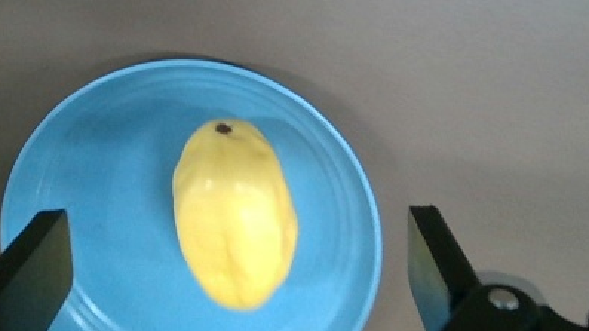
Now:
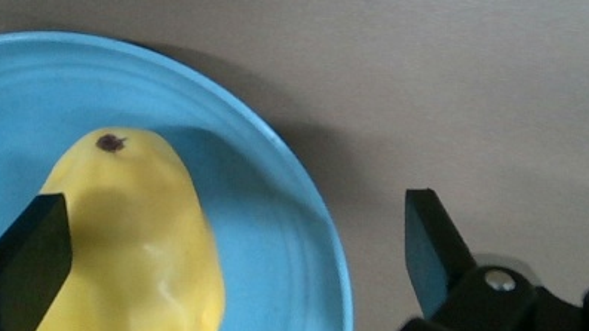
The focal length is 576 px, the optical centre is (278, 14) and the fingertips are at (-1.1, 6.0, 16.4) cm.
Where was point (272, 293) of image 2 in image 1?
[326, 227]
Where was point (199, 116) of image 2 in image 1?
[275, 110]
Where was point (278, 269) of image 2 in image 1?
[330, 211]
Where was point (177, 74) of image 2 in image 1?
[259, 83]
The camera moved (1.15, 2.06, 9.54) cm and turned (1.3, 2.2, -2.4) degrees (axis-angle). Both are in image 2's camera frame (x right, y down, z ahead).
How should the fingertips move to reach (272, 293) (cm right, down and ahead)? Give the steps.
In image 1: (326, 227)
Lens distortion: small
With the camera's turn undone = (326, 227) rotated by (-1.3, -2.2, 2.4) degrees = (295, 243)
Shift in y = 243 - 293 = -50 px
Pixels from centre = 243 - 14 = 229 px
Depth = (focal length * move down - pixels from centre * move ahead) / shift = (576 * 2.06 - 229 * 9.54) / (-50) = (1186.56 - 2184.66) / (-50) = -998.1 / (-50) = 20.0 cm
Right of the camera = (x - centre x) * depth / focal length = (272 - 278) * 20.0 / 576 = -0.2 cm
Down from the camera = (y - centre y) * depth / focal length = (293 - 14) * 20.0 / 576 = 9.7 cm
From the fingertips = (right, down, depth) - fingertips = (-0.2, 9.7, 20.0) - (-1.1, 6.0, 16.4) = (0.9, 3.7, 3.6) cm
Is that point where the fingertips would close? no
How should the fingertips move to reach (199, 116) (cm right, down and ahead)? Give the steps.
In image 1: (275, 110)
Lens distortion: small
With the camera's turn undone = (275, 110) rotated by (-1.3, -2.2, 2.4) degrees = (249, 123)
Shift in x = 249 - 199 = 50 px
Pixels from centre = 249 - 278 = -29 px
Depth = (focal length * move right - pixels from centre * move ahead) / shift = (576 * 1.15 - (-29) * 9.54) / 50 = (662.4 - (-276.66)) / 50 = 939.06 / 50 = 18.8 cm
Right of the camera = (x - centre x) * depth / focal length = (199 - 278) * 18.8 / 576 = -2.6 cm
Down from the camera = (y - centre y) * depth / focal length = (116 - 14) * 18.8 / 576 = 3.3 cm
From the fingertips = (right, down, depth) - fingertips = (-2.6, 3.3, 18.8) - (-1.1, 6.0, 16.4) = (-1.5, -2.7, 2.4) cm
Is that point where the fingertips would close? no
